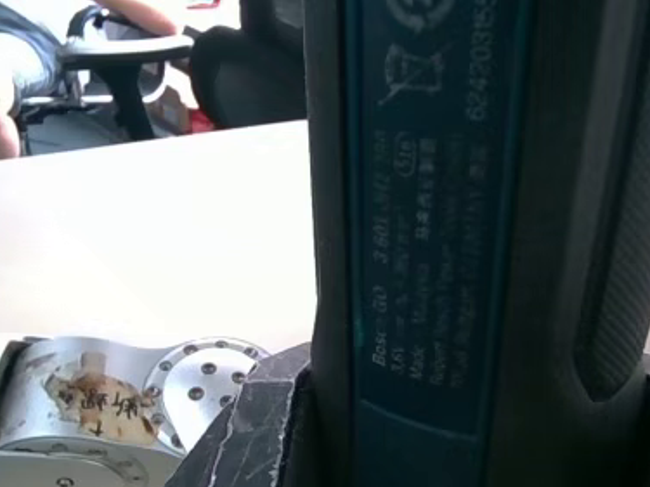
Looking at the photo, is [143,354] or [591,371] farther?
[143,354]

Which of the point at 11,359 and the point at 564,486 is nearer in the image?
the point at 564,486

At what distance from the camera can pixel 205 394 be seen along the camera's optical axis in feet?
0.821

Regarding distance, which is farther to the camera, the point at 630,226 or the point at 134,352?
the point at 134,352

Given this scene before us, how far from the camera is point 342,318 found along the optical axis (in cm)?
6.6

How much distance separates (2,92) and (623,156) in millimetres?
1432

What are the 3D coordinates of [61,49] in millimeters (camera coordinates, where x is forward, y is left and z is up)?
(1327, 474, 350)

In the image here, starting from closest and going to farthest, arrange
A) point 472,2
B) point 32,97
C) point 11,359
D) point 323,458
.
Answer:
point 472,2, point 323,458, point 11,359, point 32,97

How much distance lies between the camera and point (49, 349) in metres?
0.256

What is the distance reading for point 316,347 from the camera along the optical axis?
0.238 ft

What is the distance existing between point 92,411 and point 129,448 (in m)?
0.018

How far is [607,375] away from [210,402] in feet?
0.665

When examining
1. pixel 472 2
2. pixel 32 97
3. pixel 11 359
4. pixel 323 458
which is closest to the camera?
pixel 472 2

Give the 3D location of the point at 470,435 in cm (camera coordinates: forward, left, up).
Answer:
(6.3, -1.4, -1.9)

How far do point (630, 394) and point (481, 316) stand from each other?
22 millimetres

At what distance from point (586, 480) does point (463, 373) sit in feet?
0.069

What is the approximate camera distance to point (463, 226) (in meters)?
0.057

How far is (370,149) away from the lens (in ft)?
0.194

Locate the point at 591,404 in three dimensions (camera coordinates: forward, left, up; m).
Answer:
(0.063, -0.026, -0.016)

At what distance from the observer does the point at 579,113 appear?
5.3 cm

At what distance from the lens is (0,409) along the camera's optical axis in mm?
245

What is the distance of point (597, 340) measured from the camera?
2.37 inches
